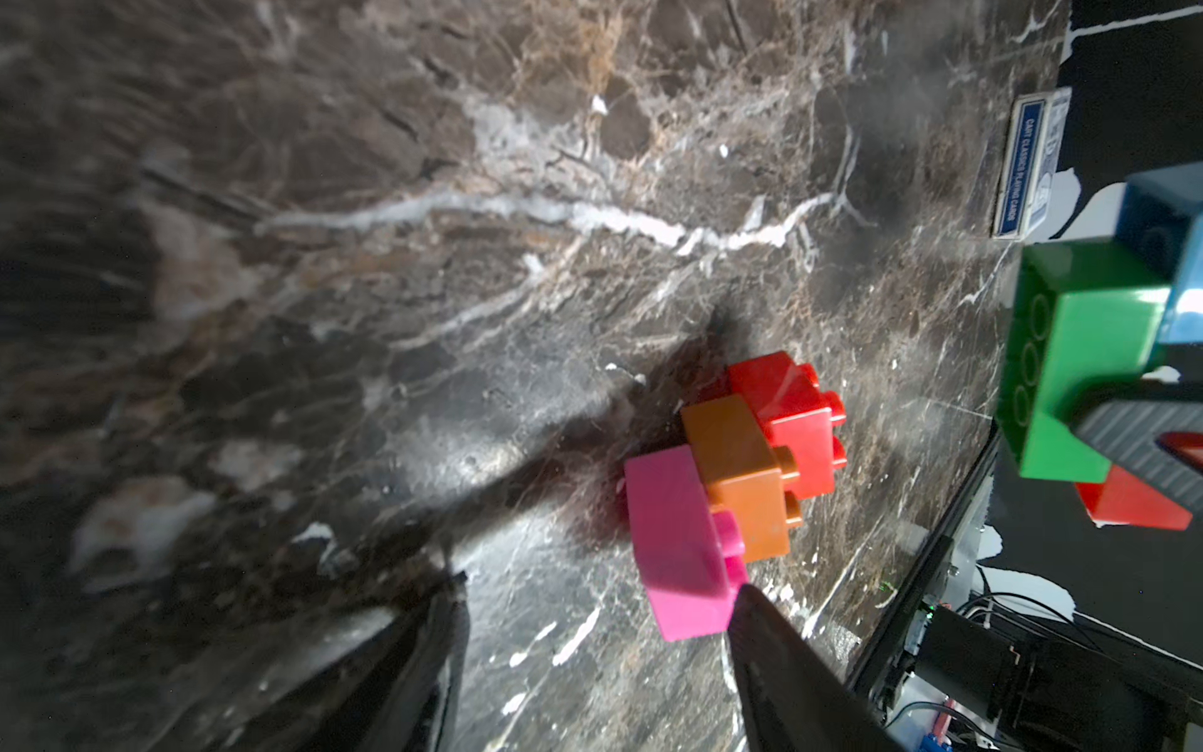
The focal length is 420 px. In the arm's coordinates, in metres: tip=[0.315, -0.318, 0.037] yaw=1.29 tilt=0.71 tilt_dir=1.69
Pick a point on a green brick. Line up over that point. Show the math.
Green brick: at (1088, 293)
Spot straight below the gripper: (543, 557)
Gap right in the picture: about 0.117 m
Gap up in the picture: about 0.063 m
Picture right, in the arm's axes = (cos(yaw), sin(yaw)) = (cos(1.29), sin(1.29)) = (0.277, 0.961)
Picture up, in the arm's axes = (-sin(yaw), cos(yaw)) = (-0.961, 0.277)
Move = gap right * picture right + gap up * picture up = 0.117 * (0.277, 0.961) + 0.063 * (-0.961, 0.277) = (-0.028, 0.130) m
Target = tip + move = (0.315, -0.318) + (-0.028, 0.130) = (0.287, -0.188) m
Distance to move = sqrt((-0.028)^2 + 0.130^2) = 0.133 m
Lined up before the move (within 0.02 m)? 0.133 >= 0.02, so no
